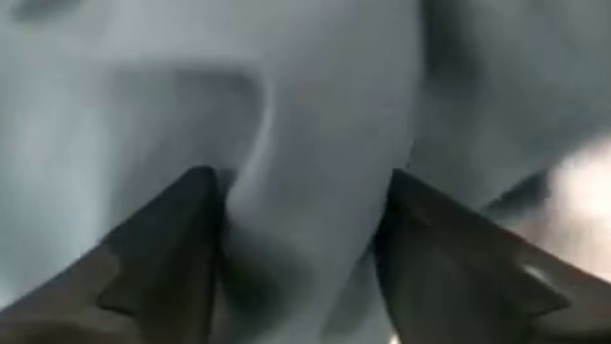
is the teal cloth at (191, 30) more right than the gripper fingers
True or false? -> False.
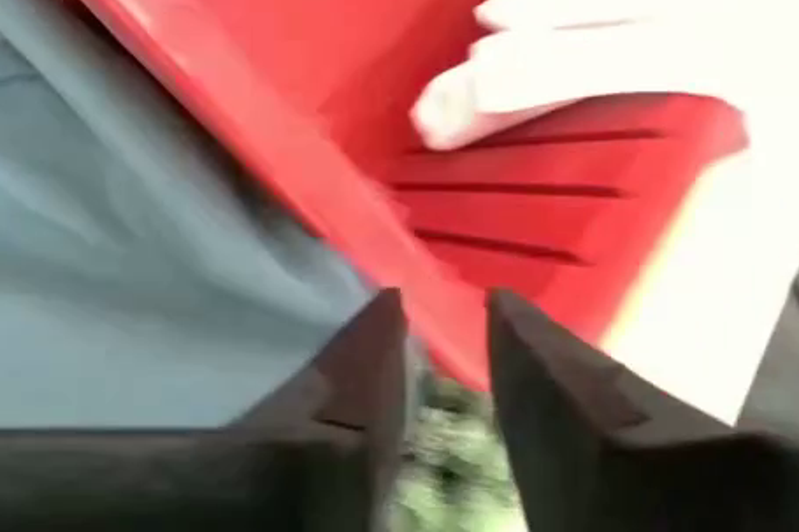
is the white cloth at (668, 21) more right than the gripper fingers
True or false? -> True.
